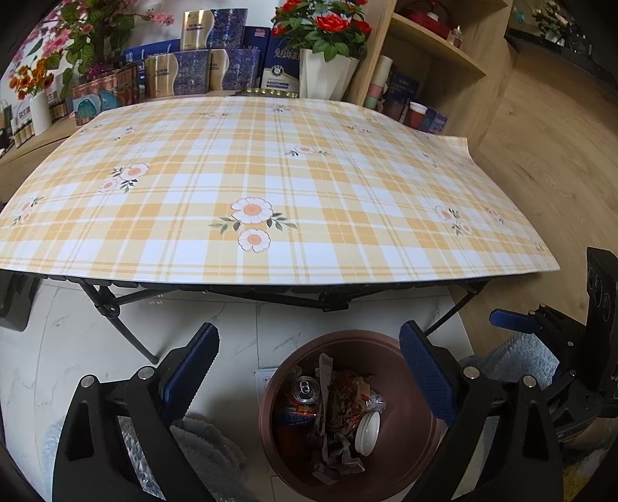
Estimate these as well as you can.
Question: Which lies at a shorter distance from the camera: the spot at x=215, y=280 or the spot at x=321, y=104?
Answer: When the spot at x=215, y=280 and the spot at x=321, y=104 are compared by distance to the camera, the closer is the spot at x=215, y=280.

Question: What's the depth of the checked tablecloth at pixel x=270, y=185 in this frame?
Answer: As far as I can tell, the checked tablecloth at pixel x=270, y=185 is 247 millimeters from the camera.

